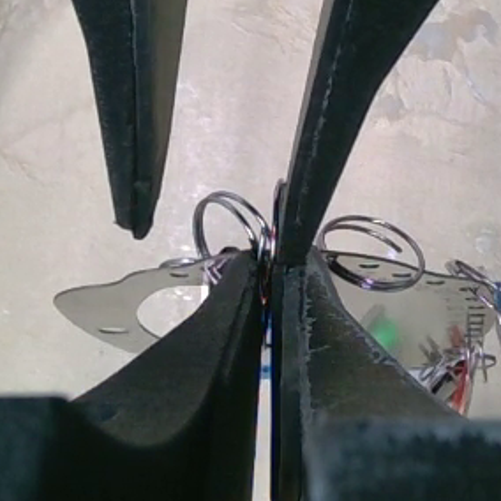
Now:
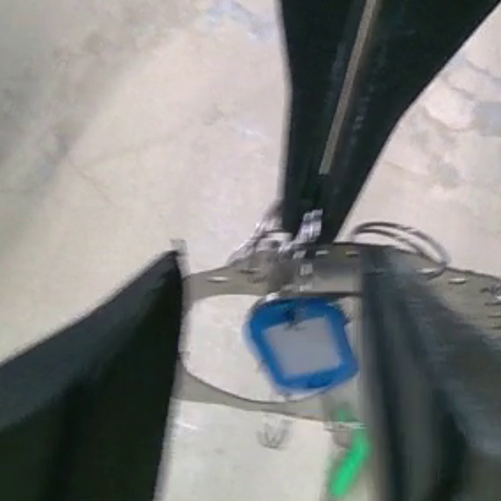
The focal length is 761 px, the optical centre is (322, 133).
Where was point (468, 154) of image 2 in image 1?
[410, 82]
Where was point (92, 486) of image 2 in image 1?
on the gripper
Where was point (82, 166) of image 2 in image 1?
[2, 144]
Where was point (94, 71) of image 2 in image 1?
[2, 39]
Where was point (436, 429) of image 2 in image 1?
on the gripper
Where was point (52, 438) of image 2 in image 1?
on the gripper
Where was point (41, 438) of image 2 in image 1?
on the gripper
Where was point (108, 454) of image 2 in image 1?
on the gripper
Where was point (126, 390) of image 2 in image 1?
on the gripper
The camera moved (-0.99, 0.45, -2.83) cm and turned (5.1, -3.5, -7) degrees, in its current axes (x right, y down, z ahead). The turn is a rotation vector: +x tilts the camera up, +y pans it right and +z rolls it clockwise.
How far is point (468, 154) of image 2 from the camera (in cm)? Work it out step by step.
Same point in image 1: (410, 82)
Lens distortion: small
Corrected for the turn = (410, 82) rotated by (-5.1, 3.5, 7) degrees = (459, 164)
Disparity in y = 164 - 154 = 10 px
Pixels from centre = 164 - 133 = 31 px
Depth = (focal length * move down - pixels from centre * move ahead) / disparity = (761 * 0.45 - 31 * (-2.83)) / 10 = (342.45 - (-87.73)) / 10 = 430.18 / 10 = 43.0 cm
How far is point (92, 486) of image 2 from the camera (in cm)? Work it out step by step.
Same point in image 1: it moves with the camera, so can't triangulate
Estimated depth ~ 8.2 cm
